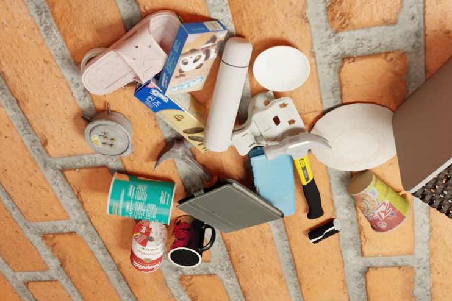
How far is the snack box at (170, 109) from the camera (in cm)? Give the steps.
Opposite edges: (134, 90), (206, 150)
True size across the line of sight ≈ 19.0 cm
Apparent size = √((206 - 134)² + (150 - 90)²) = 94 px
Focal length ≈ 560 px
Depth = focal length · true size / apparent size = 560 · 19.0 / 94 = 113.2 cm
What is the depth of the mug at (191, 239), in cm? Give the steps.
Opposite edges: (190, 216), (190, 267)
True size across the line of sight ≈ 12.7 cm
Apparent size = 267 - 216 = 51 px
Depth = focal length · true size / apparent size = 560 · 12.7 / 51 = 139.5 cm
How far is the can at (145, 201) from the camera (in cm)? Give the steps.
Opposite edges: (108, 193), (173, 204)
True size across the line of sight ≈ 15.3 cm
Apparent size = √((173 - 108)² + (204 - 193)²) = 66 px
Depth = focal length · true size / apparent size = 560 · 15.3 / 66 = 129.8 cm
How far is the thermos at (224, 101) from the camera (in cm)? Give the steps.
Opposite edges: (241, 37), (215, 151)
True size across the line of sight ≈ 22.2 cm
Apparent size = √((241 - 215)² + (151 - 37)²) = 117 px
Depth = focal length · true size / apparent size = 560 · 22.2 / 117 = 106.3 cm
